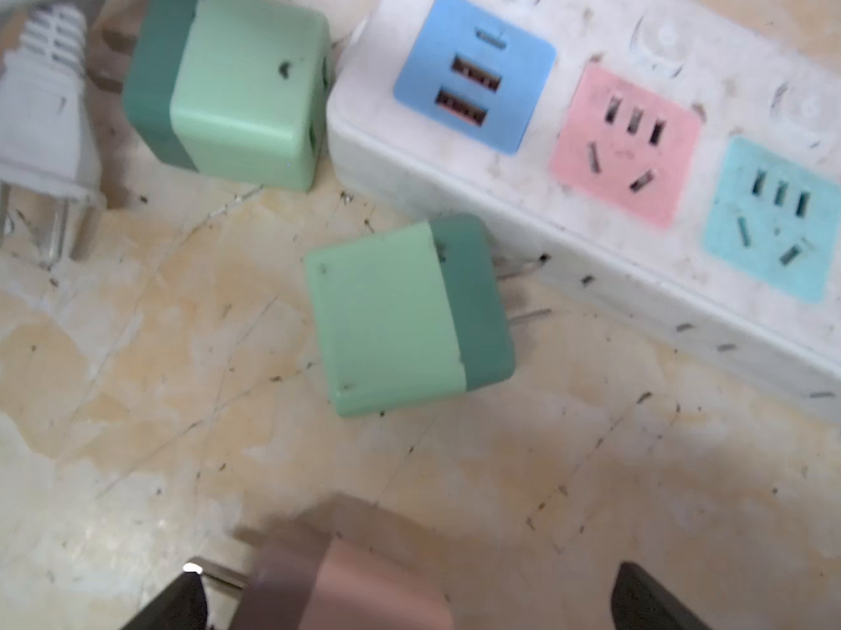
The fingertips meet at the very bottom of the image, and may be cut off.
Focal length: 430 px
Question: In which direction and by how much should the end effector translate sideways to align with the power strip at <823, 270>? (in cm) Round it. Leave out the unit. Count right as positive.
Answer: +11

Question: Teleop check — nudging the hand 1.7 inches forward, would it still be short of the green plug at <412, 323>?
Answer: Nope

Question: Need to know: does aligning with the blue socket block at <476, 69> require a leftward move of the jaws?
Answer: Nope

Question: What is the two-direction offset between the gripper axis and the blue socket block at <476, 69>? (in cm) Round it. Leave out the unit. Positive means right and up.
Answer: [+2, +10]

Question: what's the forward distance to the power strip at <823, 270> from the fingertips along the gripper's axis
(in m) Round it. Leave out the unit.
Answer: 0.04

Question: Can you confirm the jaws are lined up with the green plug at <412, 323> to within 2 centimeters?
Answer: Nope

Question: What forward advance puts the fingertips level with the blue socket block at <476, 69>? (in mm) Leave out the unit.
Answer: 66

